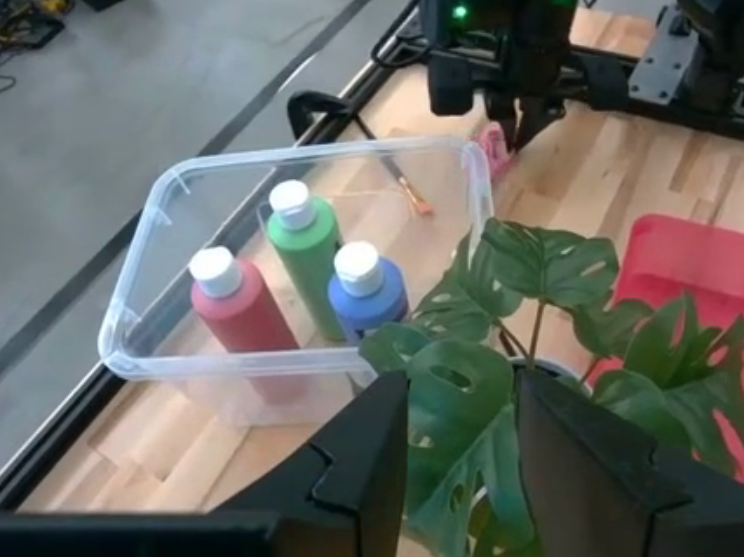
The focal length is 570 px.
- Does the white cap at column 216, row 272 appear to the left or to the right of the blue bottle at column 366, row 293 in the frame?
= left
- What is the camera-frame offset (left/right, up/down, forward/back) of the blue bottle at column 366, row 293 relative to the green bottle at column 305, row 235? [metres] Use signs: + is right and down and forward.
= [0.046, 0.040, -0.044]
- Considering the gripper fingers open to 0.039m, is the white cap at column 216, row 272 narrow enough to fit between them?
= yes
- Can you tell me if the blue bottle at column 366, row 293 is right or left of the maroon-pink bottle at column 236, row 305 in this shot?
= right
